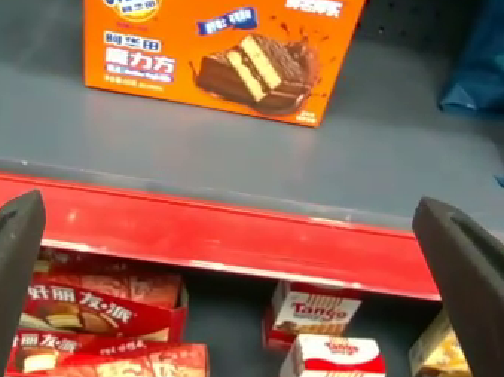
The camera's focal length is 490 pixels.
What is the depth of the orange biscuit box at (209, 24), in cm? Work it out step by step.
Actual size ≈ 17.8 cm
Edge pixels: (85, 2), (347, 49)
Size in the image = √((347 − 85)² + (49 − 2)²) = 266 px
Distance from the camera = focal length × actual size / size in the image = 490 × 17.8 / 266 = 32.8 cm
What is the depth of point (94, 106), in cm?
33.7
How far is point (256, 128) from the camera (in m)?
0.35
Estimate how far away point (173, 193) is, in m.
0.29
